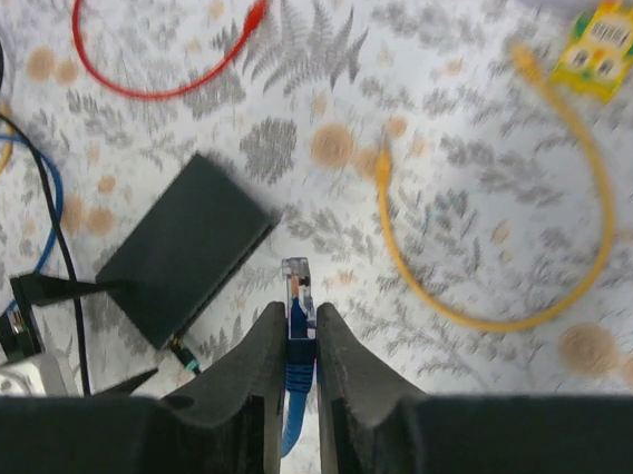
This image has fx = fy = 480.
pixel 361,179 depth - 0.42 m
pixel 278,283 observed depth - 0.43 m
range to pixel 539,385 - 0.37 m
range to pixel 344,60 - 0.44 m
